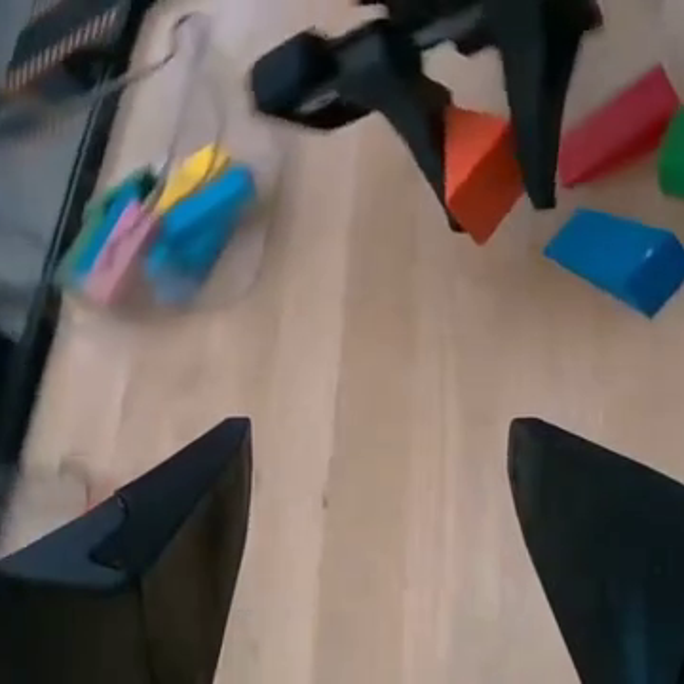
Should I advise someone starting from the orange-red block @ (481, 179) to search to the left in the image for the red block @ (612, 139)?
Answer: no
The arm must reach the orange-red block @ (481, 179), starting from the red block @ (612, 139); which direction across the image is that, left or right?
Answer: left
